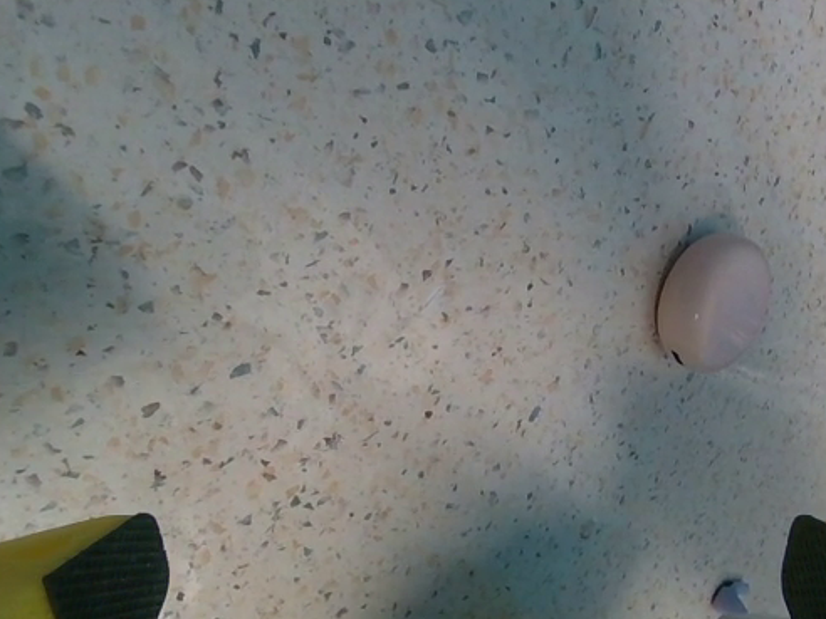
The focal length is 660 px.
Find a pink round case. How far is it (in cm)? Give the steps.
Pixel: (712, 302)
Opposite edges: (697, 370), (727, 232)
Size in the image = √((727 − 697)² + (370 − 232)²) = 141 px
Real size ≈ 4.8 cm
Depth = focal length × real size ÷ size in the image = 660 × 4.8 ÷ 141 = 22.5 cm
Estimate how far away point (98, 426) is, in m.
0.12
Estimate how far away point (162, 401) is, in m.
0.13
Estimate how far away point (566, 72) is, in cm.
17.2
